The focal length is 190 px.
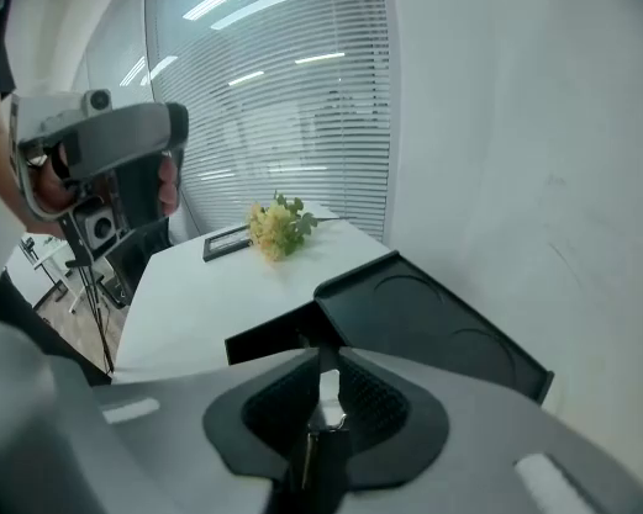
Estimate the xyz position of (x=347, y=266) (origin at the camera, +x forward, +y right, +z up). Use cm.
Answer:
(39.0, 5.5, -2.1)

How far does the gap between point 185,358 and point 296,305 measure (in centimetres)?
20.4

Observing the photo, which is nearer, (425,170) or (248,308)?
(248,308)

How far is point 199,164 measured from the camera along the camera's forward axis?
791 millimetres

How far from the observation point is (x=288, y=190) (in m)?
0.778

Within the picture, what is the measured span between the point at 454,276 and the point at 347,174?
0.582 m

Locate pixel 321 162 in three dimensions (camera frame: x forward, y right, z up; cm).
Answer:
(65.6, -0.2, 35.9)

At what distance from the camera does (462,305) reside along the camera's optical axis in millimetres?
188

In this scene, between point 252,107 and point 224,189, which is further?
point 224,189

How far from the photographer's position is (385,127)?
51.1 cm

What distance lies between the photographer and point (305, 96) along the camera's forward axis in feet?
1.688

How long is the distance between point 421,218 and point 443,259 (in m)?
0.195

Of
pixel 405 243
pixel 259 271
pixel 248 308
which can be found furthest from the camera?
pixel 405 243

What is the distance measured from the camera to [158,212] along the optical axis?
0.123 m

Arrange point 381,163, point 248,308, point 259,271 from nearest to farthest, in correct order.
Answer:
point 248,308, point 259,271, point 381,163

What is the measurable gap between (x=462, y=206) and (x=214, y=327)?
769mm

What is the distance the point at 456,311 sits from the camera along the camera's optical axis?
186 millimetres

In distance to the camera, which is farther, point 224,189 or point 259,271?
point 224,189

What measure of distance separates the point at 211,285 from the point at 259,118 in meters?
0.630

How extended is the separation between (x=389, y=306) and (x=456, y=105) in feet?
2.044

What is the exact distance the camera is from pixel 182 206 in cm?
99.2

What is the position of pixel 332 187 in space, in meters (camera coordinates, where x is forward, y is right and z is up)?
(0.715, 0.043, 0.276)

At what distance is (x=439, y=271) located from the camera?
695 mm
